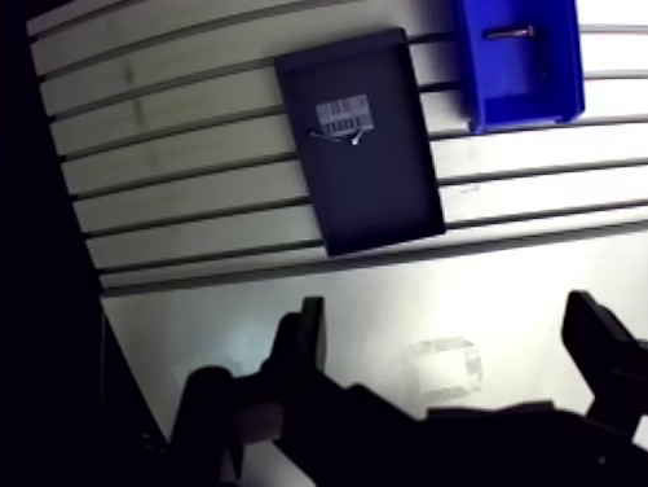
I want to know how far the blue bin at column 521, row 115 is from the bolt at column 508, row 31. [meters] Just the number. 0.084
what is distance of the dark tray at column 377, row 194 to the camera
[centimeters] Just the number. 51.2
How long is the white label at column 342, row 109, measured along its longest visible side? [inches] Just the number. 2.0
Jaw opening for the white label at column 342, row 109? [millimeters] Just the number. 36
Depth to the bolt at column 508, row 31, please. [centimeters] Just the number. 43.3
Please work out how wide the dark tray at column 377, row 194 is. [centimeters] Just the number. 12.9
